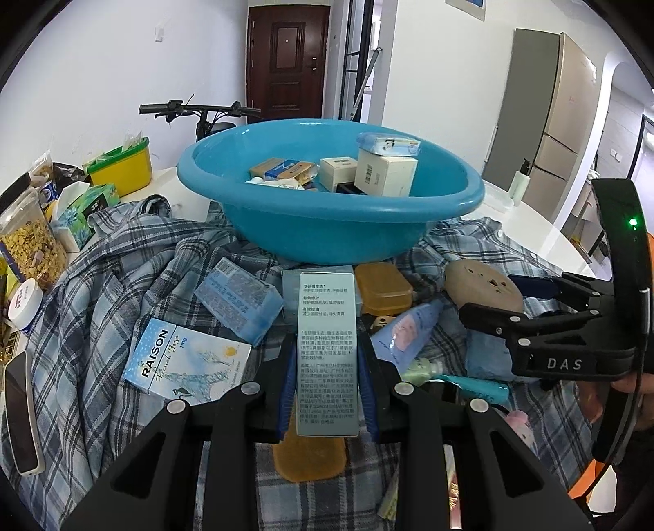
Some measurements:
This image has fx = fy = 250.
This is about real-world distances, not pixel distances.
spatial distance pixel (386, 230) to pixel (316, 412) - 14.0 centimetres
camera range to pixel (149, 402) - 13.4 centimetres
distant one of pixel (386, 230), pixel (243, 393) - Pixel (386, 230)
pixel (243, 393) / pixel (242, 198) distance - 11.6 centimetres
pixel (150, 304) z-depth - 17.3 centimetres
closer: pixel (445, 126) or pixel (242, 198) - Pixel (242, 198)
estimated 3D distance, pixel (150, 304) to pixel (445, 126) - 187.4 centimetres
camera depth of pixel (316, 412) - 10.0 centimetres
